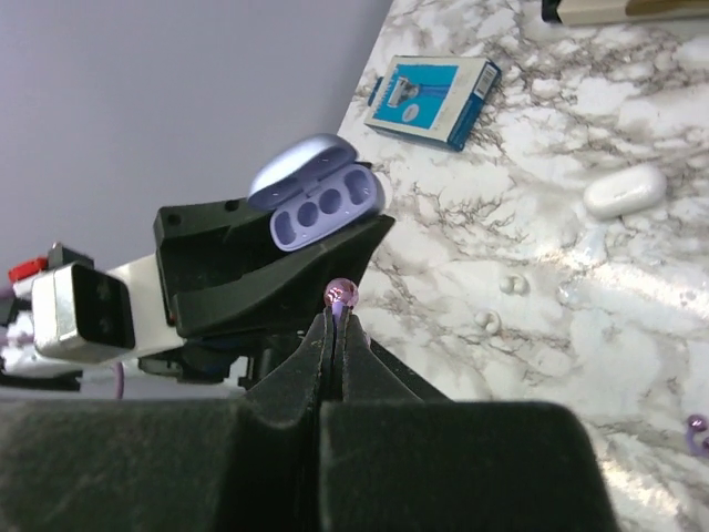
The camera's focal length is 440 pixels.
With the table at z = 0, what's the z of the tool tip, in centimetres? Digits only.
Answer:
32.7
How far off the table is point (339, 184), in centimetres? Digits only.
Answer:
30.0
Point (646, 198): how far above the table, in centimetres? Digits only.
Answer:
1.7
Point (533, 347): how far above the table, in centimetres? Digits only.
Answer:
0.0
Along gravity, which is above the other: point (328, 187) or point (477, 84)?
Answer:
point (328, 187)
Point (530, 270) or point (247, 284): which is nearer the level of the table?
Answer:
point (530, 270)
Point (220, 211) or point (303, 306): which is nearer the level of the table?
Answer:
point (303, 306)
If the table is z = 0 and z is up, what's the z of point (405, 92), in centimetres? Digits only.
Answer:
2.9
